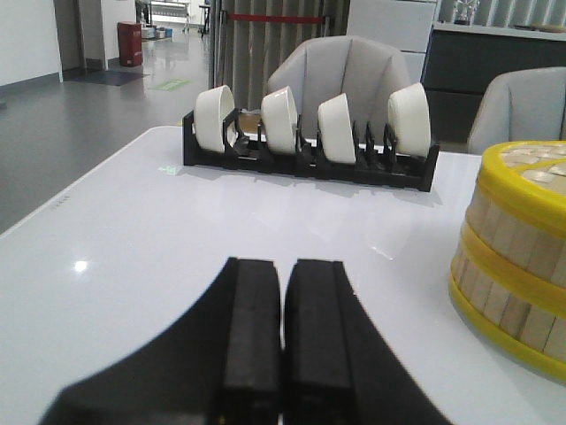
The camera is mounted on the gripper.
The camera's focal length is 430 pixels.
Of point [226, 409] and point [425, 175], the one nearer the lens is point [226, 409].
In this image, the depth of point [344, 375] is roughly 7.4 centimeters.
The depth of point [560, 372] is 34.1 centimeters.
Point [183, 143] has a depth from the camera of 70.4 centimeters.
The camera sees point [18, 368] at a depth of 31.5 centimeters.
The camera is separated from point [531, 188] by 34.1 centimeters.
